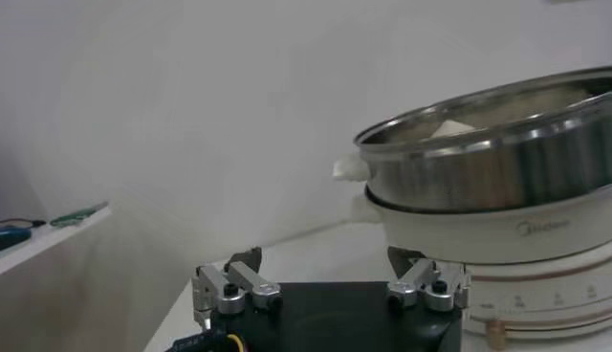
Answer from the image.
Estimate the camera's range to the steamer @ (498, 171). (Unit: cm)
25.7 cm
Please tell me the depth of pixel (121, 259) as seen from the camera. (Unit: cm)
75.2 cm
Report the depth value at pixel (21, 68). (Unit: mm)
656 mm
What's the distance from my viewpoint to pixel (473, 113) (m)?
0.474 m
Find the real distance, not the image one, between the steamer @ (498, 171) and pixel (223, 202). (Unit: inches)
23.1 in
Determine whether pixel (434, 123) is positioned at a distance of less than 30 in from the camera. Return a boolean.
true
